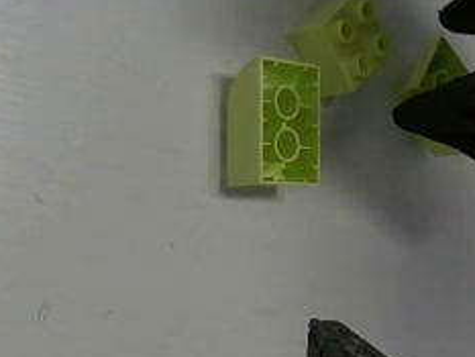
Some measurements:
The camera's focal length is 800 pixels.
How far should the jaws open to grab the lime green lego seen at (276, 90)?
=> 3.7 centimetres
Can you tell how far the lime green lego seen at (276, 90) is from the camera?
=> 30.2 centimetres
